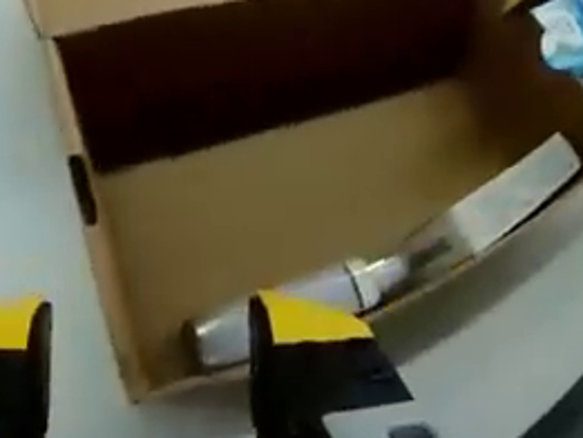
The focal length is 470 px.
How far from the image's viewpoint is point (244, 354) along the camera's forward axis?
0.205 metres

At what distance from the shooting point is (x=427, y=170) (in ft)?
0.994

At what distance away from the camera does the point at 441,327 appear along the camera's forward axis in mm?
268

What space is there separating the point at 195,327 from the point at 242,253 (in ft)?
0.180

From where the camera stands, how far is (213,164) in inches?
10.38

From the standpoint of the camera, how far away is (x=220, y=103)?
0.262 meters

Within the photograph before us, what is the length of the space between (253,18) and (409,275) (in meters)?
0.156

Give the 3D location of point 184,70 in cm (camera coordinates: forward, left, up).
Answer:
(22.5, 5.3, 7.5)

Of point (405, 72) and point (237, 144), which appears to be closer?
point (237, 144)

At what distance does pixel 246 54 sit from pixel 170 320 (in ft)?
0.466

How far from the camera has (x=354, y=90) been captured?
312 mm

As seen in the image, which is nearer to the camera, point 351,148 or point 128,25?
point 128,25

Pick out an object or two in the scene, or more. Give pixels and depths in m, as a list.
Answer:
- brown cardboard shoe box [313,121]: 0.294 m

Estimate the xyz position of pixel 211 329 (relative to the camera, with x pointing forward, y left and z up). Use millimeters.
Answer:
(205, 33, -50)

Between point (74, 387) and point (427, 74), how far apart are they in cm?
30.8

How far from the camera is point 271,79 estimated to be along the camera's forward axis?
0.264m

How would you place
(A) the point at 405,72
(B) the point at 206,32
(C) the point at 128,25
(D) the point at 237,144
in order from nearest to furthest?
(C) the point at 128,25 → (B) the point at 206,32 → (D) the point at 237,144 → (A) the point at 405,72

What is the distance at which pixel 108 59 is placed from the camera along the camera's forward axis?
19.5 centimetres
